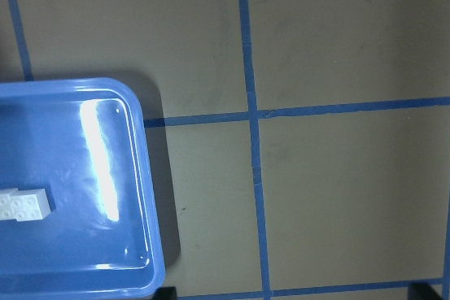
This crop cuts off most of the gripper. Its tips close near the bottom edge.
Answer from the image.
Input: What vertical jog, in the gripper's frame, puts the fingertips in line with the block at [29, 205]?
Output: Down: 2.9 cm.
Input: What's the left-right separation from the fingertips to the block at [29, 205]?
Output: Left: 28.3 cm.
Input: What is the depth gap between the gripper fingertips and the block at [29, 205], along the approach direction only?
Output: 27.7 cm.
